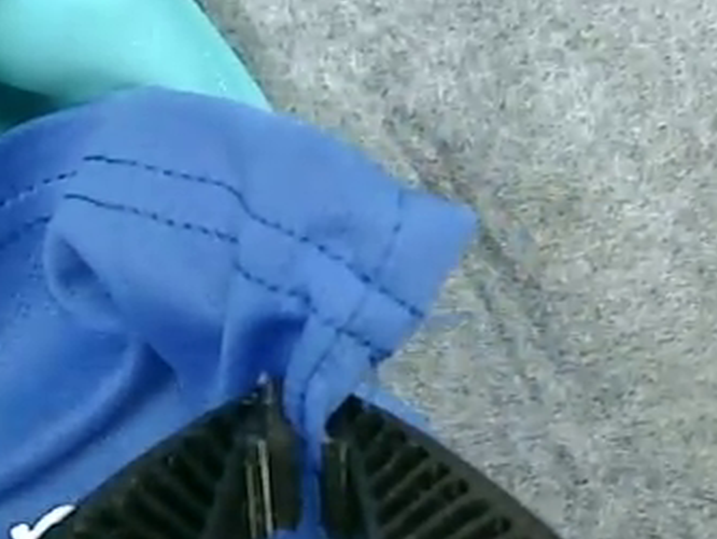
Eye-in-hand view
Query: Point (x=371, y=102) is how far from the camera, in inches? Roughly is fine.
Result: 7
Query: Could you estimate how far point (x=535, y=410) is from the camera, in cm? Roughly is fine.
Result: 19
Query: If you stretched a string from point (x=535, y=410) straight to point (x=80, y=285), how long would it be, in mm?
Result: 88
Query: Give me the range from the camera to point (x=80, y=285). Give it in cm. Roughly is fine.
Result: 15
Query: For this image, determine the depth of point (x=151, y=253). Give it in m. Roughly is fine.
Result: 0.14
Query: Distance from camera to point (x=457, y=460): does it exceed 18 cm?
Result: no
